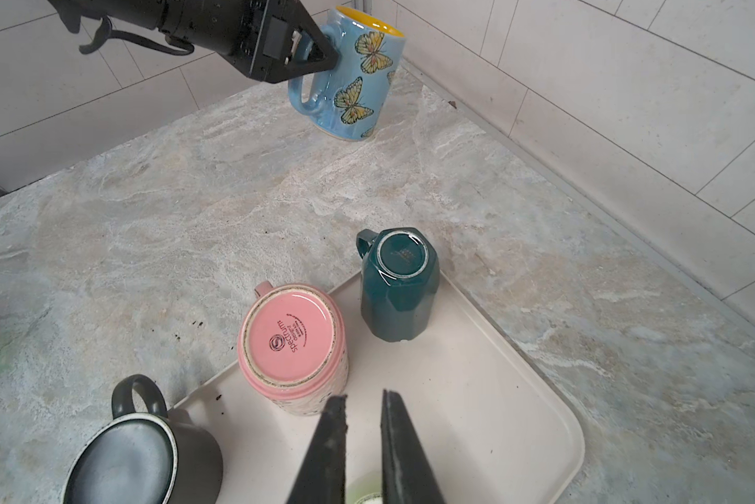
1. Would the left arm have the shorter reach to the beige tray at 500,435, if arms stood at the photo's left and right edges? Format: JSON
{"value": "no"}
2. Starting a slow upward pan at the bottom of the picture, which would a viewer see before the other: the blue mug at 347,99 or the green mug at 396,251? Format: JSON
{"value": "the green mug"}
